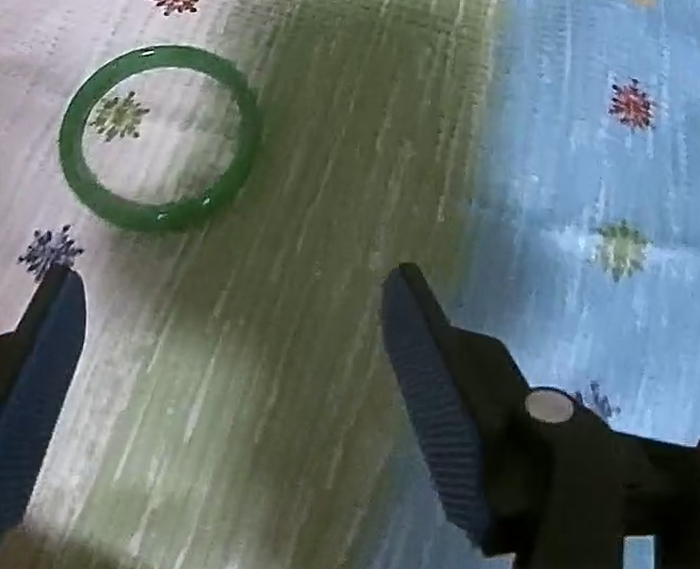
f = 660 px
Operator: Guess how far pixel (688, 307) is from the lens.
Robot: Approximately 218 millimeters
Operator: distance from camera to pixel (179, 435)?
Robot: Approximately 200 millimeters
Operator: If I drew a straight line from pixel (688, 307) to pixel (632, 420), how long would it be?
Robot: Approximately 45 millimeters
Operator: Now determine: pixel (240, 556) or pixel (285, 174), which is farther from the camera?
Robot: Pixel (285, 174)
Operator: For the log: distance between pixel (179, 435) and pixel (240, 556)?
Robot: Approximately 44 millimeters
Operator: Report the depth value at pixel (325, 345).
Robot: Approximately 211 millimeters
